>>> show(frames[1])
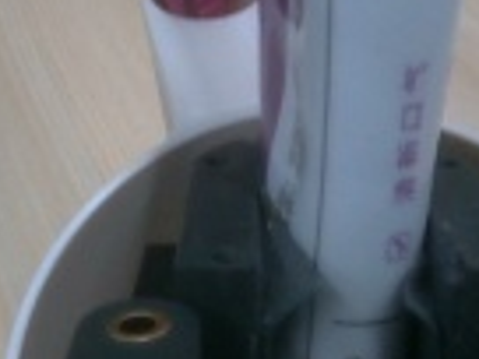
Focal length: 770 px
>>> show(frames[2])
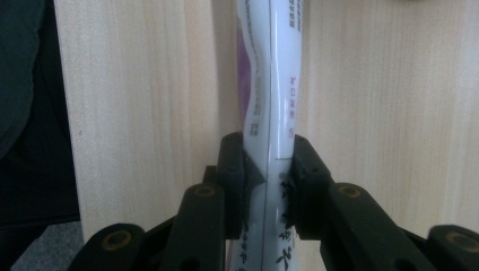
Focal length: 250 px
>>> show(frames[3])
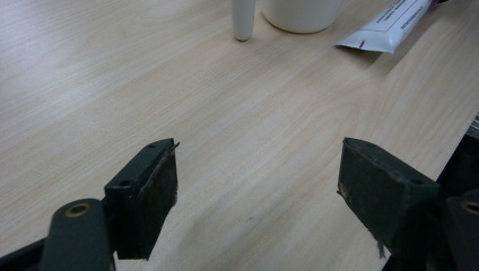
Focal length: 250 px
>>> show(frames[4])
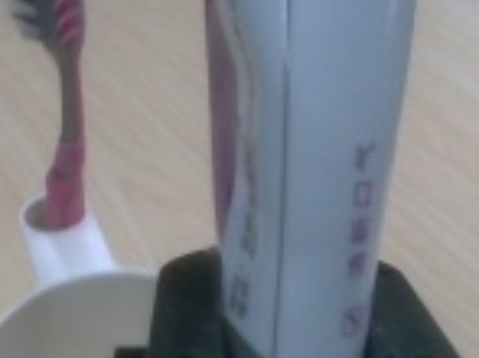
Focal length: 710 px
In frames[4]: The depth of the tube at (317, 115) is 71 mm.
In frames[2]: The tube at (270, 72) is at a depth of 71 mm.
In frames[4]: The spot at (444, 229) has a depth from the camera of 374 mm.
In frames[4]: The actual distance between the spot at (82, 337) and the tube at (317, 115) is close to 168 mm.
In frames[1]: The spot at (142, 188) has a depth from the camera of 93 mm.
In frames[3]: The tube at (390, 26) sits 201 mm from the camera.
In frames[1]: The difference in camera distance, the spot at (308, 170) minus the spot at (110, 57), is -185 mm.
